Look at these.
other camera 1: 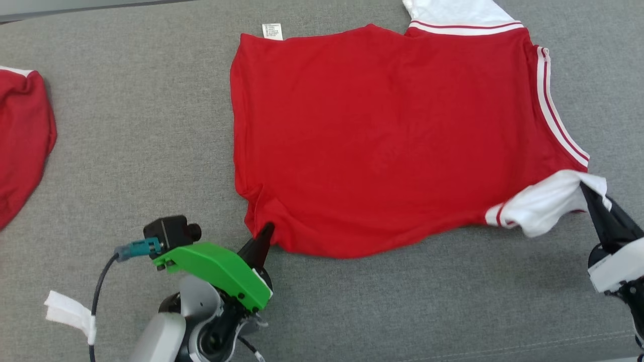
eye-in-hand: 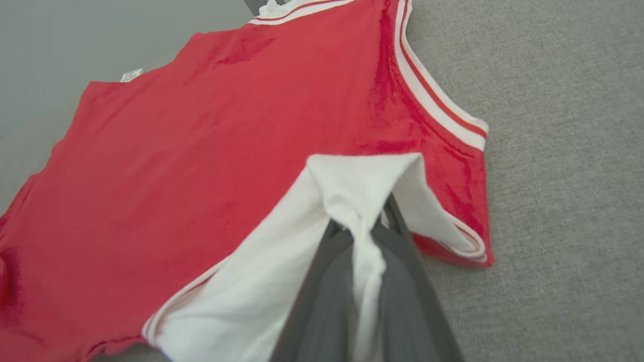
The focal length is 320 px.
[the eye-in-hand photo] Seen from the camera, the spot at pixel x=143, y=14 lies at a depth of 26.7 inches.
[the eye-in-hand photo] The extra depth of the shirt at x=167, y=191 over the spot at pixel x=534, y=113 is 3.0 inches.
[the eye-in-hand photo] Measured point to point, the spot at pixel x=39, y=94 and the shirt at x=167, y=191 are 37.4 inches apart.
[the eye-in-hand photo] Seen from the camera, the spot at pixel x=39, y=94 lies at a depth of 35.1 inches.
